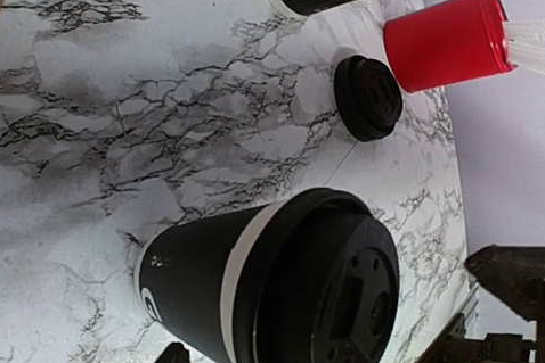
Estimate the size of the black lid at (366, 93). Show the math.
Real size ≈ 8.7 cm
Endpoints: (354, 56), (382, 138)
Size in the image = √((382 − 354)² + (138 − 56)²) = 87 px
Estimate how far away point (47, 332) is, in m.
0.161
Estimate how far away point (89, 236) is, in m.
0.186
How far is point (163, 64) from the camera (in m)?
0.233
